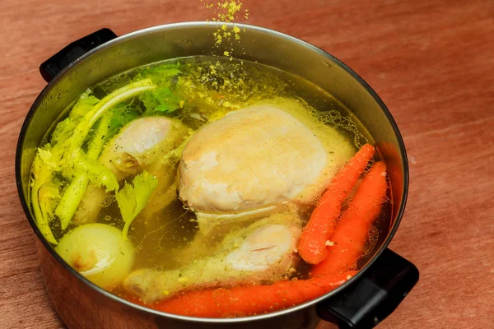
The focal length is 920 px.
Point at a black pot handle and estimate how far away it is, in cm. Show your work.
Pixel: (74, 53)
Endpoints: (41, 73), (110, 30)
Span in the image = √((110 − 41)² + (73 − 30)²) = 81 px
Physical span ≈ 5.8 cm
Depth = focal length × physical span / span in the image = 920 × 5.8 / 81 = 65.9 cm
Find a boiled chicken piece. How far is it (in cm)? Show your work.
Pixel: (227, 261)
Endpoints: (128, 291), (296, 238)
Span in the image = √((296 − 128)² + (291 − 238)²) = 176 px
Physical span ≈ 11.4 cm
Depth = focal length × physical span / span in the image = 920 × 11.4 / 176 = 59.6 cm
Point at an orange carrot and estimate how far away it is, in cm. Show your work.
Pixel: (250, 298)
Endpoints: (150, 306), (354, 273)
Span in the image = √((354 − 150)² + (306 − 273)²) = 207 px
Physical span ≈ 13.0 cm
Depth = focal length × physical span / span in the image = 920 × 13.0 / 207 = 57.8 cm
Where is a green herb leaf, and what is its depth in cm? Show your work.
Pixel: (135, 197)
Endpoints: (122, 233), (148, 173)
Span in the image = √((148 − 122)² + (233 − 173)²) = 65 px
Physical span ≈ 4.3 cm
Depth = focal length × physical span / span in the image = 920 × 4.3 / 65 = 60.9 cm
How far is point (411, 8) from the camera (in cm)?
86.4
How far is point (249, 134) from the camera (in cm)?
64.4
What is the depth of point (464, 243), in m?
0.70
